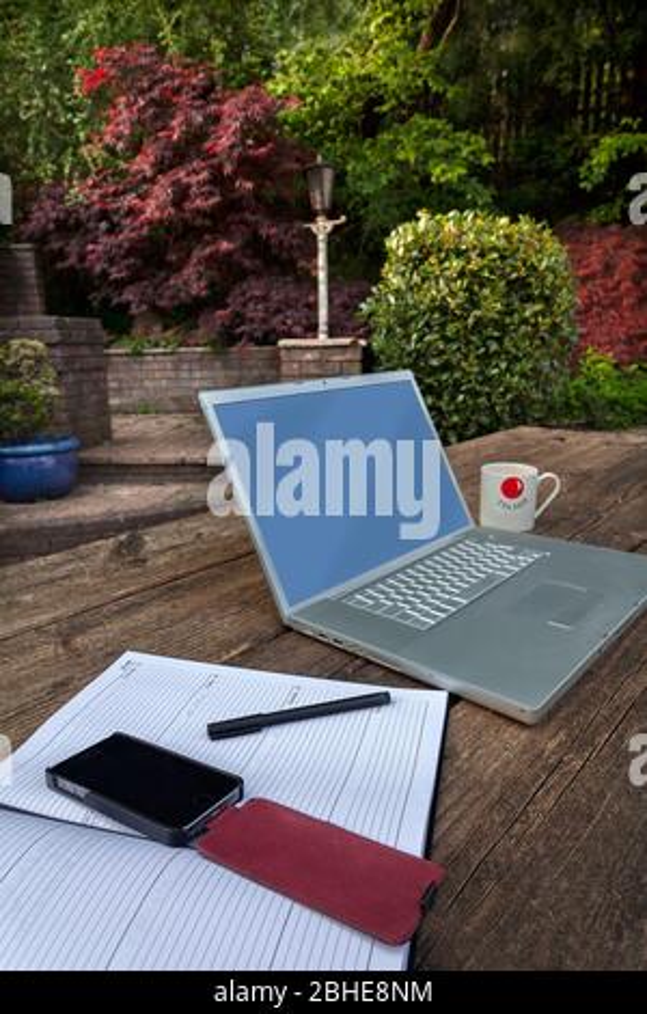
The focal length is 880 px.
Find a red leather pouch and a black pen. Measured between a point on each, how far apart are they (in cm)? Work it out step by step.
Red leather pouch: at (324, 868), depth ≈ 52.9 cm
Black pen: at (294, 715), depth ≈ 67.5 cm
Offset across the image ≈ 6.2 cm
Depth offset = 67.5 - 52.9 = 14.6 cm
Straight-line distance = √(offset across the image² + depth offset²) = √(6.2² + 14.6²) = 15.9 cm
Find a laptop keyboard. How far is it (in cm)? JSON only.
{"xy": [443, 581], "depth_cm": 90.4}
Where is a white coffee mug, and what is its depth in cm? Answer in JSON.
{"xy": [514, 495], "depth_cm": 109.6}
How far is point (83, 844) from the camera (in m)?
0.557
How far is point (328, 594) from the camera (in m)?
0.874
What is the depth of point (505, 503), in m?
1.105
